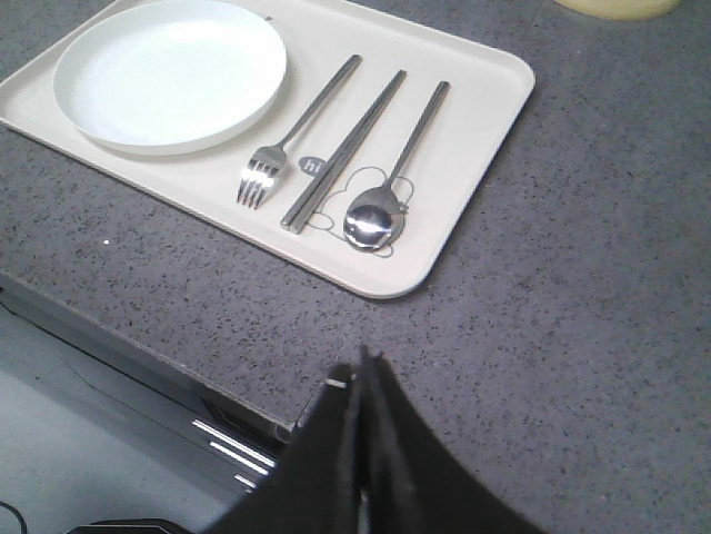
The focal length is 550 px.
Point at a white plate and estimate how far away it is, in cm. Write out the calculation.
Location: (169, 77)
Opposite edges: (54, 77), (282, 77)
Apparent size = 282 - 54 = 228 px
True size ≈ 18.1 cm
Depth = focal length · true size / apparent size = 550 · 18.1 / 228 = 43.7 cm
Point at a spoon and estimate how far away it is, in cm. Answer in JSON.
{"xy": [373, 223], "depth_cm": 37.4}
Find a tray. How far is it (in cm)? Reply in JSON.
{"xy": [322, 32], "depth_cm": 49.3}
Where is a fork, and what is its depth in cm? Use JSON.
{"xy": [260, 172], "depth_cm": 38.6}
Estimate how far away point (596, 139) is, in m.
0.423
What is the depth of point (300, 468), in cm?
7.5
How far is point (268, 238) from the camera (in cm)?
37.0
